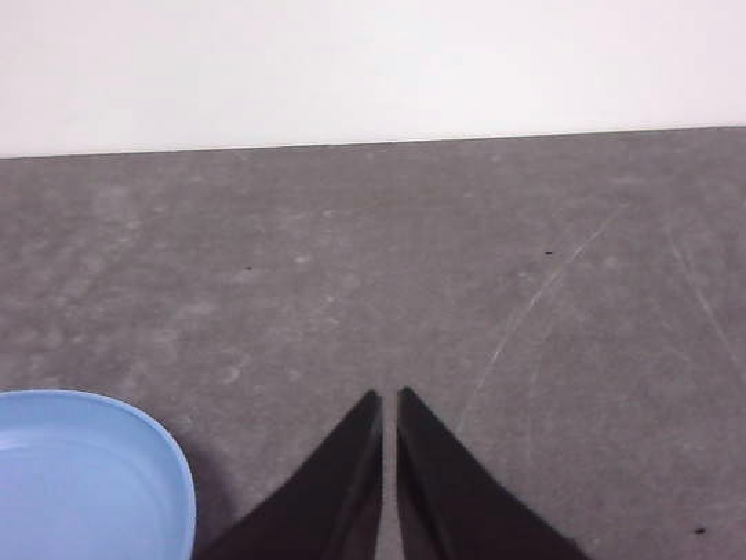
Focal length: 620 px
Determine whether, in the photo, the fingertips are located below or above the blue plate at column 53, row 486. Above.
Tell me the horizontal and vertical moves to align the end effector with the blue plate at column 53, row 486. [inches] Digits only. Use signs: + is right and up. (-6.0, -5.0)
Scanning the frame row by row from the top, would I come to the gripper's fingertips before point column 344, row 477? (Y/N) Y.
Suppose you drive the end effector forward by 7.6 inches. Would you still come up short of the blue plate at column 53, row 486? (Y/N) N.
